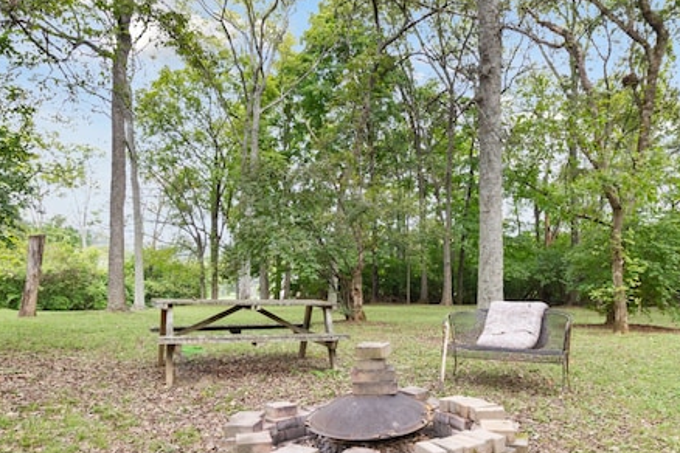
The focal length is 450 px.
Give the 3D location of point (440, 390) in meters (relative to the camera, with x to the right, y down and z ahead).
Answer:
(0.95, 1.56, 4.07)

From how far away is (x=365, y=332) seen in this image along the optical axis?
27.7ft

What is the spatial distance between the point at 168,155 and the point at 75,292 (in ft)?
21.4

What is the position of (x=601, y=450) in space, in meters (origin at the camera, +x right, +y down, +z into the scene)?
(1.68, 1.44, 2.67)

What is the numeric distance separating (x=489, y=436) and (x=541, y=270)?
16.8 meters

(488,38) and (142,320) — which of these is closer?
(488,38)

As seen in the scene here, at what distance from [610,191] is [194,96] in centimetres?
1610

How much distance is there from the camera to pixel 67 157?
1829cm

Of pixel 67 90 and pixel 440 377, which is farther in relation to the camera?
pixel 67 90

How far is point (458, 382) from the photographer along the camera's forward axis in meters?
4.35

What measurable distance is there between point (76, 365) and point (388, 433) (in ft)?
13.8

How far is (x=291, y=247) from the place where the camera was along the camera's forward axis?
850cm

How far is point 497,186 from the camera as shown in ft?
20.7

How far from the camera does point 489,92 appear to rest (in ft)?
21.2

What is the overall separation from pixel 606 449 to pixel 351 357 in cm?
346

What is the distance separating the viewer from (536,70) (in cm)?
1543

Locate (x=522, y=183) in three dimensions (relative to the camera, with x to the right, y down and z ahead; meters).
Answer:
(4.63, -1.06, 11.13)

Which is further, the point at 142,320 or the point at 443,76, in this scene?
the point at 443,76

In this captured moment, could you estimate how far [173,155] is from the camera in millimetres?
19595

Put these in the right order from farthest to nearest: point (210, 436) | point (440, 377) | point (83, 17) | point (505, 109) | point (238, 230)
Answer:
1. point (505, 109)
2. point (238, 230)
3. point (83, 17)
4. point (440, 377)
5. point (210, 436)

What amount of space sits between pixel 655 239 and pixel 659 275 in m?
0.83

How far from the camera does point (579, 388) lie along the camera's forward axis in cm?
410

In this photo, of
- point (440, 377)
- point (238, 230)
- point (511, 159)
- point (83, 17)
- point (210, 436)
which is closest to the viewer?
point (210, 436)
